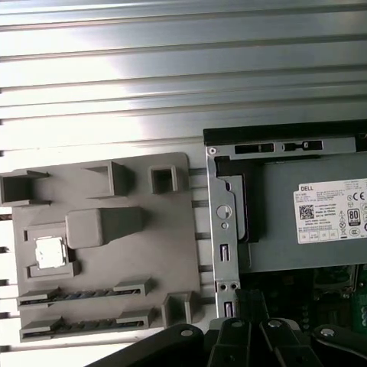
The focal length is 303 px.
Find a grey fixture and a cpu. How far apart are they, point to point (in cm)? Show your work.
Grey fixture: at (175, 230), depth ≈ 36.7 cm
Cpu: at (48, 251), depth ≈ 35.1 cm
Gap across the image ≈ 14.9 cm
Depth gap = 36.7 - 35.1 = 1.6 cm
Total distance = sqrt(gap across the image^2 + depth gap^2) = sqrt(14.9^2 + 1.6^2) = 15.0 cm
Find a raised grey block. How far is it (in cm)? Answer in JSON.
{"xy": [102, 225], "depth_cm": 23.1}
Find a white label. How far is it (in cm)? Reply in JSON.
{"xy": [351, 210], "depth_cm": 21.7}
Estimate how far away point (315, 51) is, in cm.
38.5
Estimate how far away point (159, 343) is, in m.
0.10
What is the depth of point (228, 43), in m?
0.38
